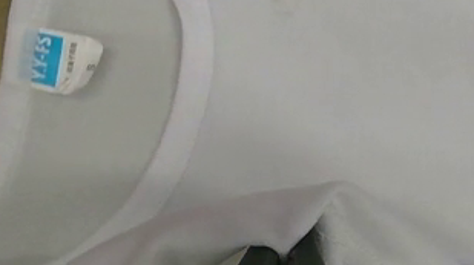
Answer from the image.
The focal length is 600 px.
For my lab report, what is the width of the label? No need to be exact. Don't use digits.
three centimetres
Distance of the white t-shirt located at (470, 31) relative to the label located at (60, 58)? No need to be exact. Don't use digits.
nineteen centimetres
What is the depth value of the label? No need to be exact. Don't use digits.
twenty-five centimetres
